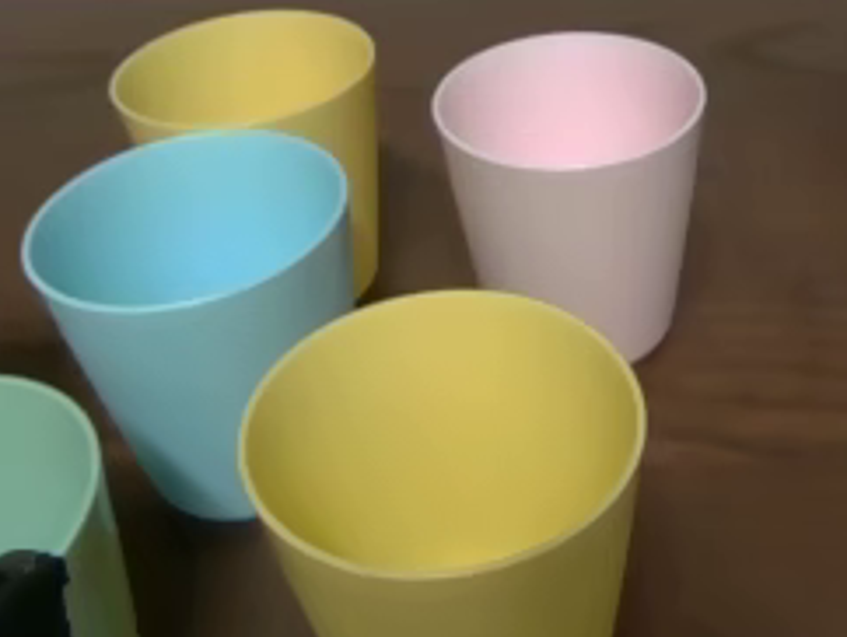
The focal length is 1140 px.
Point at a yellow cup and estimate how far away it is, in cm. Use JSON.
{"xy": [449, 414], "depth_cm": 25.2}
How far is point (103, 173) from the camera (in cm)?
30.0
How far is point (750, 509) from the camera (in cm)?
30.1
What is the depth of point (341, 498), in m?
0.244
